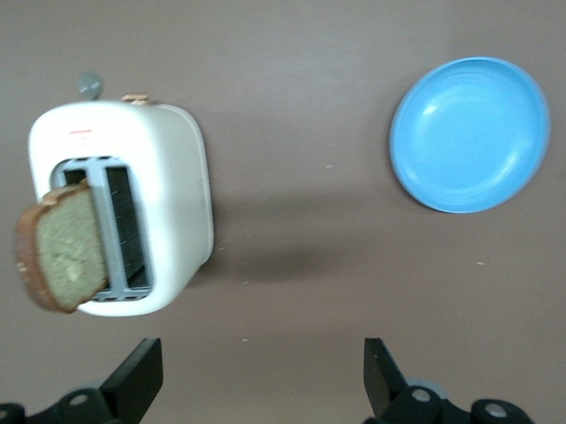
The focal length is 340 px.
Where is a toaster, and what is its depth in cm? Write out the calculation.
Position in the image: (136, 149)
Opposite edges: (110, 100), (138, 313)
Size in the image = sqrt((138 - 110)^2 + (313 - 100)^2) = 215 px
Actual size: about 21.5 cm
Depth = focal length * actual size / size in the image = 340 * 21.5 / 215 = 34.0 cm
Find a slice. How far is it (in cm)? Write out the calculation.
Position in the image: (59, 256)
Opposite edges: (46, 193), (71, 311)
Size in the image = sqrt((71 - 46)^2 + (311 - 193)^2) = 121 px
Actual size: about 10.7 cm
Depth = focal length * actual size / size in the image = 340 * 10.7 / 121 = 30.1 cm
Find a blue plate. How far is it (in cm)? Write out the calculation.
Position in the image: (470, 128)
Opposite edges: (391, 135), (547, 135)
Size in the image = 547 - 391 = 156 px
Actual size: about 20.0 cm
Depth = focal length * actual size / size in the image = 340 * 20.0 / 156 = 43.6 cm
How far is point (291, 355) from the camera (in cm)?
55.2
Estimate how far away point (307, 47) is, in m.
0.442
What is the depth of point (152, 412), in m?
0.590
